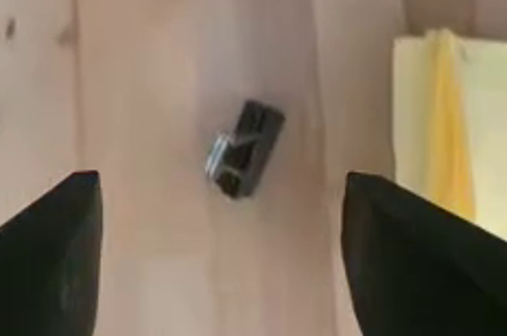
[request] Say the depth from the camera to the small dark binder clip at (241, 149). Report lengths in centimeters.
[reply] Approximately 25.9 cm.
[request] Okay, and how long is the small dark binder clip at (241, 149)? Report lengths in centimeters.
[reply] Approximately 3.5 cm.
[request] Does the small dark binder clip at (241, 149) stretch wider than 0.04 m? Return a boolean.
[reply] False
